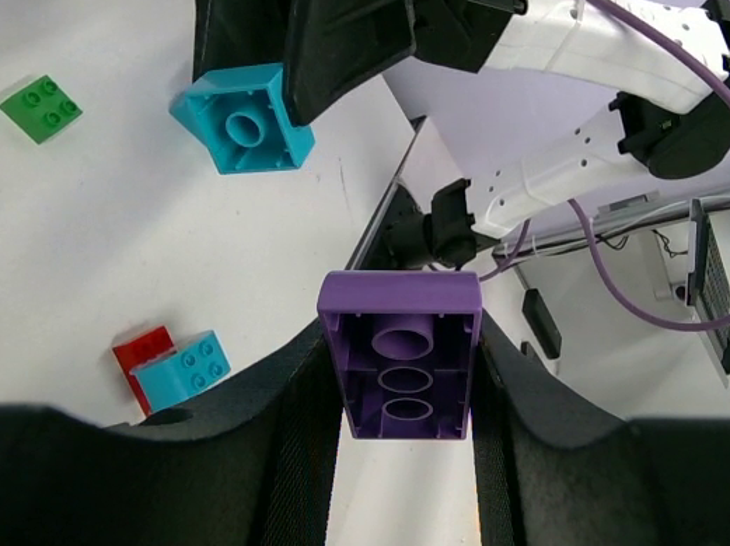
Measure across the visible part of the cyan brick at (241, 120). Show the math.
Real size ≈ 3.6 cm
Edge pixels: (235, 67), (247, 173)
Size in pixels = √((247 - 235)² + (173 - 67)²) = 107 px
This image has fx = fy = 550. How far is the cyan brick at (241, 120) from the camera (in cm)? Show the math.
Distance = focal length × real size / size in pixels = 550 × 3.6 / 107 = 18.5 cm
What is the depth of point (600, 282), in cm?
114.1
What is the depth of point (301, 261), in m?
0.569
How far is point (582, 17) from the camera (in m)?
0.354
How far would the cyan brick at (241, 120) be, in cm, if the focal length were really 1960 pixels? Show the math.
Distance = focal length × real size / size in pixels = 1960 × 3.6 / 107 = 65.9 cm
